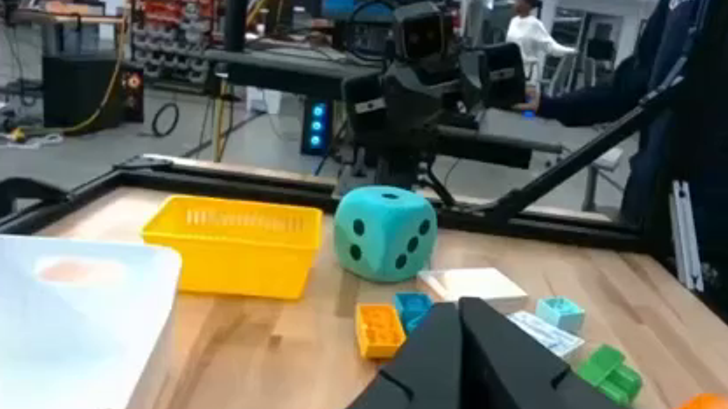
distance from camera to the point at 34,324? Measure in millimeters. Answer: About 394 mm.
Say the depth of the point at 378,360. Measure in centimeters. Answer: About 43.5 cm.
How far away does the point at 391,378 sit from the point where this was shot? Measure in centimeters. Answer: About 7.2 cm.
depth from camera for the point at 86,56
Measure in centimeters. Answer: About 476.1 cm.
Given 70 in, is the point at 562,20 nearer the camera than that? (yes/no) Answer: No.
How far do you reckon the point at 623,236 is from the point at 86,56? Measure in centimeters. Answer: About 492.1 cm.
